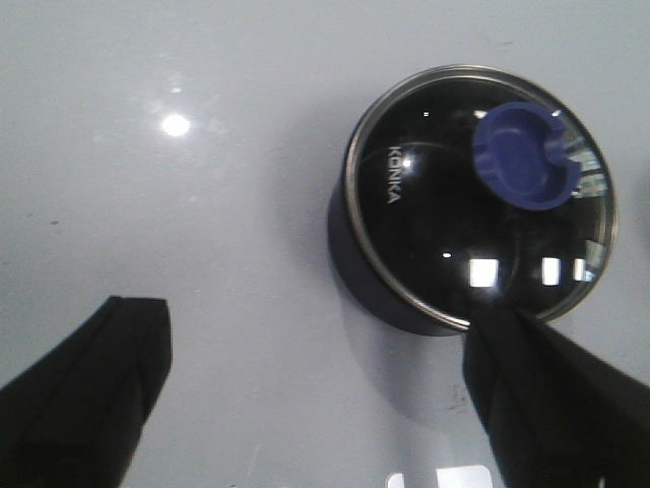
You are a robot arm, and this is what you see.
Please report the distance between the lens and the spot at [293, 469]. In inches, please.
12.9 in.

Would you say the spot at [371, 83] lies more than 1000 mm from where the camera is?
No.

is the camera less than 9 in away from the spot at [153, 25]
No.

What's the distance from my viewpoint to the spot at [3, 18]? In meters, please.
0.390 m.

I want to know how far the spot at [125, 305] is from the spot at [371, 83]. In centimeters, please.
36.0 cm.

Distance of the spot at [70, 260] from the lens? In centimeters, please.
34.3 cm.

